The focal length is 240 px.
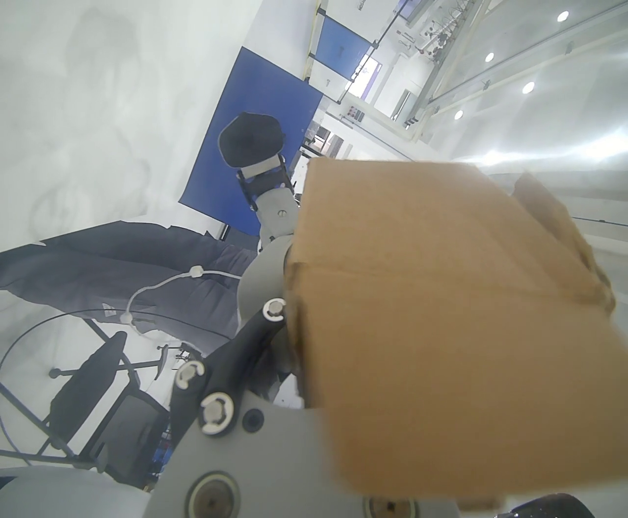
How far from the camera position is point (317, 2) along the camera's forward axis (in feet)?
9.891

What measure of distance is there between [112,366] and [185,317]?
0.803 m

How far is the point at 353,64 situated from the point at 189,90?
4740mm

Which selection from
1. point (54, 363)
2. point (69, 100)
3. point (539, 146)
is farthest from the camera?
point (539, 146)

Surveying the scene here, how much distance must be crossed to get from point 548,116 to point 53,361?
6.232m

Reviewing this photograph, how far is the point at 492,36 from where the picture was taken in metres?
3.772

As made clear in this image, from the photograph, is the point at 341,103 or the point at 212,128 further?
the point at 341,103

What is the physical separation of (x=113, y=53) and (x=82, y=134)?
0.266 ft

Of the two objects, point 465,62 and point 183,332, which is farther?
point 465,62

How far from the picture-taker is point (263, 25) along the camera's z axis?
200.1 cm

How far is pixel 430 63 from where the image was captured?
480.7 centimetres

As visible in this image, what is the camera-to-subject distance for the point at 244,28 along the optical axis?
0.422 m

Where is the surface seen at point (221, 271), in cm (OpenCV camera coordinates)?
(-30.7, 4.5, 86.6)

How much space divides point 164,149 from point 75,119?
181mm

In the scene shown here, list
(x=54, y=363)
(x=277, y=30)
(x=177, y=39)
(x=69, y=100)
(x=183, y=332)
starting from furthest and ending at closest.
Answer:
(x=277, y=30), (x=54, y=363), (x=183, y=332), (x=177, y=39), (x=69, y=100)

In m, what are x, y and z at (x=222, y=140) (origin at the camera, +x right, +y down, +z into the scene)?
(-0.071, -0.102, 0.198)

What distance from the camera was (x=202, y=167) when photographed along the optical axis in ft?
1.716

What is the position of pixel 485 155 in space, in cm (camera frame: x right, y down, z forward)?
(347.3, -199.1, 434.2)

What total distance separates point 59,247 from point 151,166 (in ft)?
2.176

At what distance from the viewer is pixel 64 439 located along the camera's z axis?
0.804 m

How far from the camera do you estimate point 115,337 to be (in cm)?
108.8

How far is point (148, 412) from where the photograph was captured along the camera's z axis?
1291 mm
